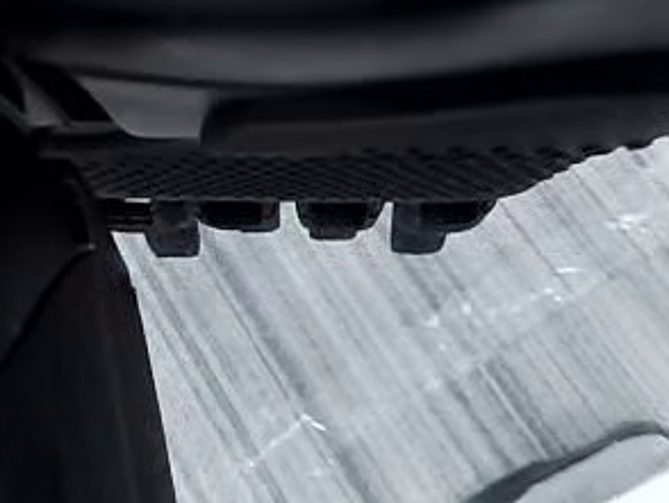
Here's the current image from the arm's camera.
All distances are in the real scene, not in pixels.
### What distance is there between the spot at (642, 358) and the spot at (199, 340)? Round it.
33 centimetres.

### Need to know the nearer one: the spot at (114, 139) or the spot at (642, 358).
The spot at (114, 139).

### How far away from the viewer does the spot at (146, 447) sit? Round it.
7 centimetres.

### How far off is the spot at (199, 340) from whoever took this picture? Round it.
57 centimetres.

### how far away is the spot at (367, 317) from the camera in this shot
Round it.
55 centimetres.

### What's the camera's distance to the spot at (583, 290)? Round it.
53 centimetres.

